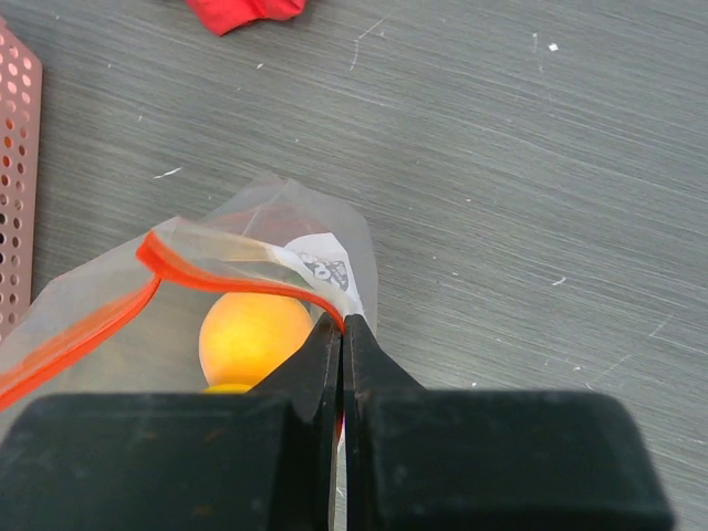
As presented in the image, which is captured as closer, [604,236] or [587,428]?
[587,428]

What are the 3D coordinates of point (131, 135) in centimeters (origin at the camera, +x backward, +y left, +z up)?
(-37.0, 18.6, 11.6)

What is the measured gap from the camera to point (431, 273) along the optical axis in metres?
0.36

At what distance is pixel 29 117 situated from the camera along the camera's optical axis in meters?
0.35

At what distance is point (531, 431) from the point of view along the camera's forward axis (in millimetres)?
33

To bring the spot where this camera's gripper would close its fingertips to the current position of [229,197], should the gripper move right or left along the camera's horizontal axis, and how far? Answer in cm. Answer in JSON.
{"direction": "left", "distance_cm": 9.8}

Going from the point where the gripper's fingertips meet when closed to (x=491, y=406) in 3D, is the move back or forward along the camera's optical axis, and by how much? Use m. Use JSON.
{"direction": "back", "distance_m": 0.115}

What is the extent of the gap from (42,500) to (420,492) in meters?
0.03

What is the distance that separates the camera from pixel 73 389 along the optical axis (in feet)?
1.19

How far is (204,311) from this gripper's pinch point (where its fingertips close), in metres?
0.25

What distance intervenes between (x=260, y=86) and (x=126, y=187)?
14.3 cm

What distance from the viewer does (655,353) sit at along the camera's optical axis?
1.174 feet

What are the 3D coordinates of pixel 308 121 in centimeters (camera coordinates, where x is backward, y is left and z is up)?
(-37.4, 3.5, 12.9)

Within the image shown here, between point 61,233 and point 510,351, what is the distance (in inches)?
15.20

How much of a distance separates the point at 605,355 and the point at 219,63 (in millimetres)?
413

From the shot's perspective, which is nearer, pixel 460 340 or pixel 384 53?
pixel 460 340

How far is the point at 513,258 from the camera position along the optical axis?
1.196ft

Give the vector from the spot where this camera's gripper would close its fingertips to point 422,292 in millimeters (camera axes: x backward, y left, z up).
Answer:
(-211, -63, 0)

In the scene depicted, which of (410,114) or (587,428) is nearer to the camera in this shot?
(587,428)

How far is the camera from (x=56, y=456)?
0.105ft

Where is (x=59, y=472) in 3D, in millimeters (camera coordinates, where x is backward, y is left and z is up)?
(-31, 21, -15)

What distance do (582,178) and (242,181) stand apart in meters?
0.29

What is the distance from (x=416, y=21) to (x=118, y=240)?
12.68 inches

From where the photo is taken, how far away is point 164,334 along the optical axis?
36.6 cm

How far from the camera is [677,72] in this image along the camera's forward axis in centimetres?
38.5
